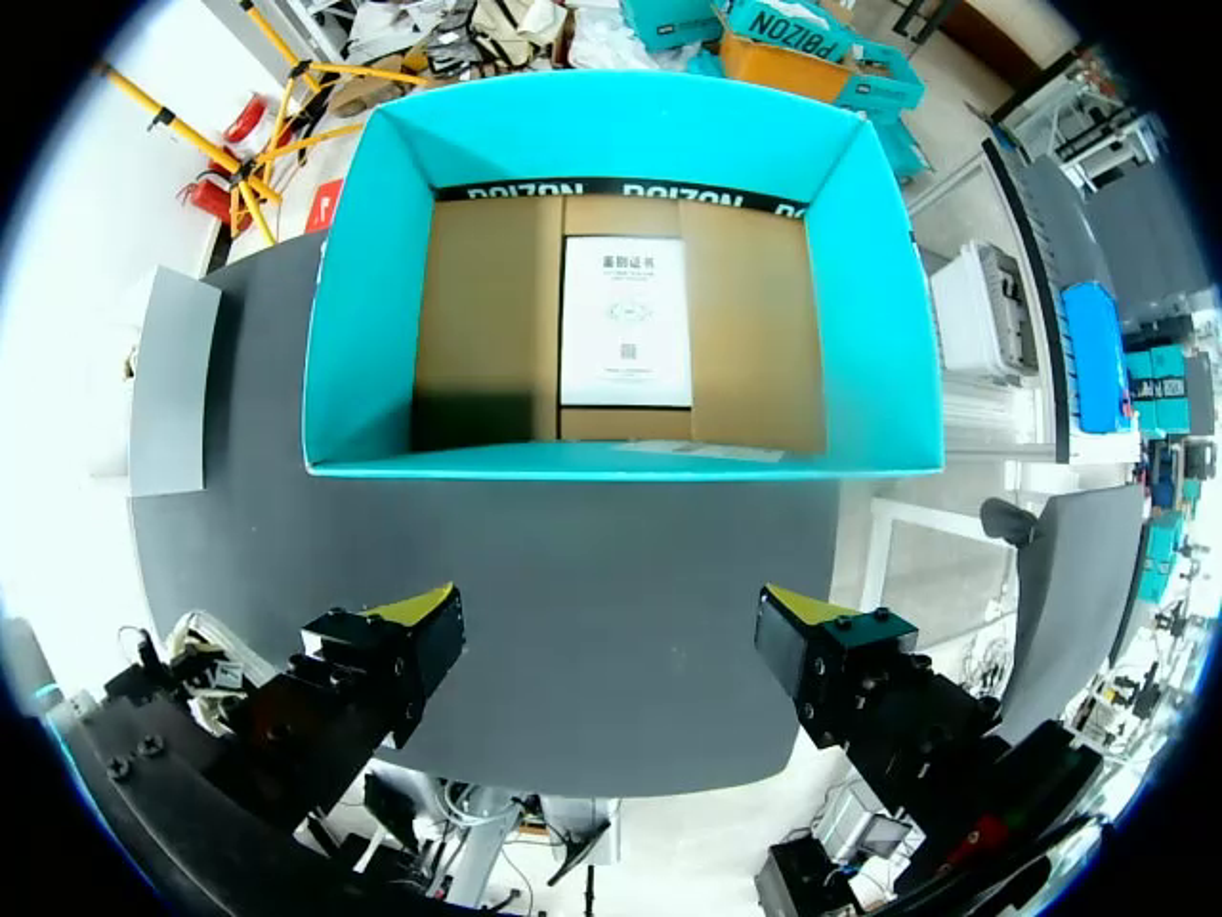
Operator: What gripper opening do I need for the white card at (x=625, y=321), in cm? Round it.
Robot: About 11 cm
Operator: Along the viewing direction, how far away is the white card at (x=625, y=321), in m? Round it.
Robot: About 0.35 m
